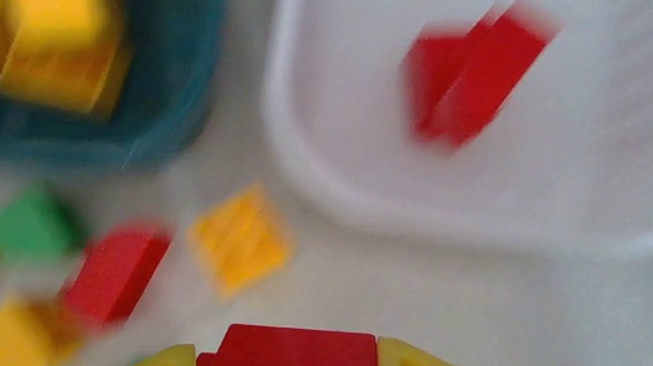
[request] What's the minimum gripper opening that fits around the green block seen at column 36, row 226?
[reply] 3.3 cm.
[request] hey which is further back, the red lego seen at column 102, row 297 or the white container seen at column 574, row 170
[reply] The white container.
